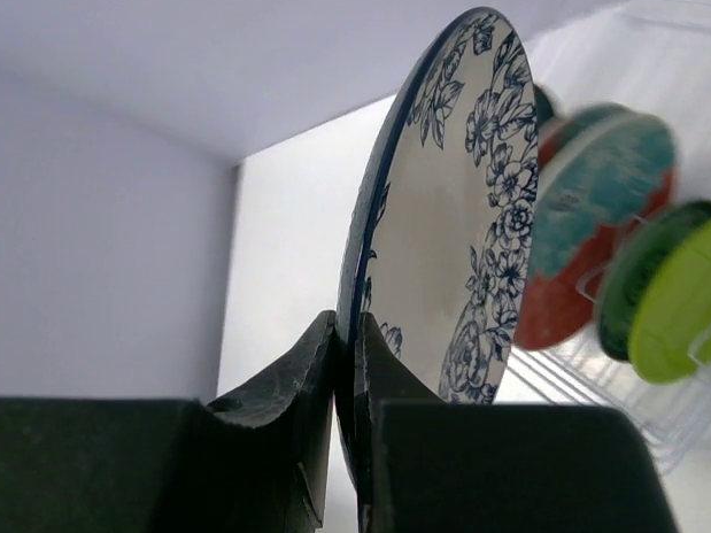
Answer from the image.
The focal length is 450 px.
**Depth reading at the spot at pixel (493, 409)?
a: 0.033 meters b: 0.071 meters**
a

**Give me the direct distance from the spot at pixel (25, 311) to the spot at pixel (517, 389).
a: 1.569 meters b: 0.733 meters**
b

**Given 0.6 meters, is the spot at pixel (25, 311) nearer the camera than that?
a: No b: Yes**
a

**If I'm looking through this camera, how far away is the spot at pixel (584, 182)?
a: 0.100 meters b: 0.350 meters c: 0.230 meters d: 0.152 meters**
b

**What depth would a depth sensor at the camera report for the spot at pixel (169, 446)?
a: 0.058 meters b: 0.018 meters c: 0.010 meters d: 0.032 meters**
d

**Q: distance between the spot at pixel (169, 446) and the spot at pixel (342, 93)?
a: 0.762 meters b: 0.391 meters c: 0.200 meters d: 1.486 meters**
a

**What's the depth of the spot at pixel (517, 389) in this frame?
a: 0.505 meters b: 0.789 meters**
a

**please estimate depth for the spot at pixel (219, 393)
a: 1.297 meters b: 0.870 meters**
b

